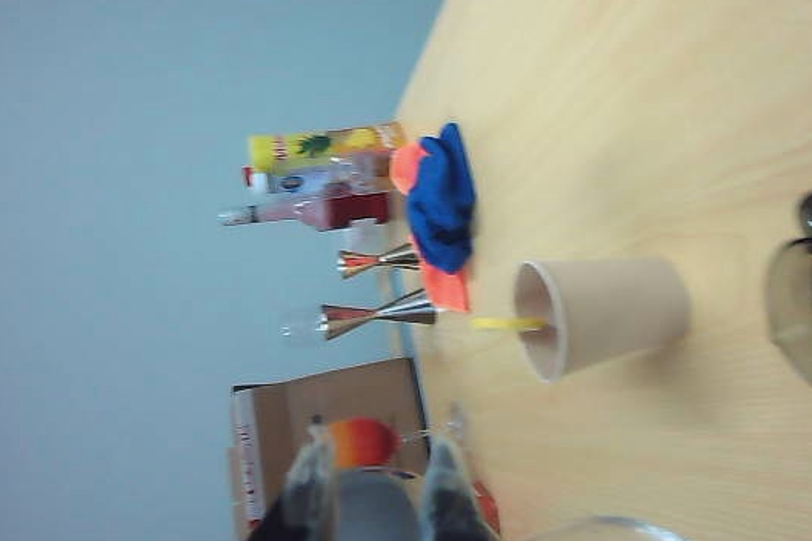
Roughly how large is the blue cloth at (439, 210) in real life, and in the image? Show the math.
Actual size: about 16.8 cm
Edges: (436, 265), (445, 126)
Size in the image = sqrt((445 - 436)^2 + (265 - 126)^2) = 139 px
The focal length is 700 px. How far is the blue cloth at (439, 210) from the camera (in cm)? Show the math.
Depth = focal length * actual size / size in the image = 700 * 16.8 / 139 = 84.6 cm
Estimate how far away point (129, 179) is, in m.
2.008
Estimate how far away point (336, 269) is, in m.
2.109
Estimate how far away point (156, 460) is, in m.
1.781
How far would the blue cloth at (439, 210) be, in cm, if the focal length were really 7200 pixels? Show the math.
Depth = focal length * actual size / size in the image = 7200 * 16.8 / 139 = 870.2 cm
